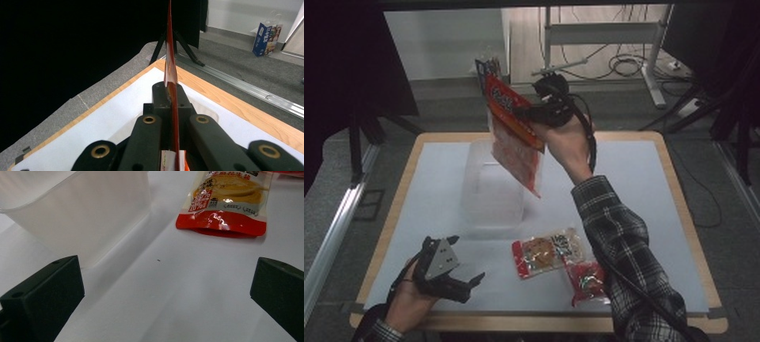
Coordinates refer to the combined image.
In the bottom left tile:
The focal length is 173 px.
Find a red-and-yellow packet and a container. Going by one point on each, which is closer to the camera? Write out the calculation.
Red-and-yellow packet: pixel (228, 204), depth ~ 18.2 cm
Container: pixel (74, 207), depth ~ 14.1 cm
Compare the depths: 14.1 < 18.2
Closer: container
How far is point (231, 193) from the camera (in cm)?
19.0
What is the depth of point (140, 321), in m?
0.15
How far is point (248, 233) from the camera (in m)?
0.17
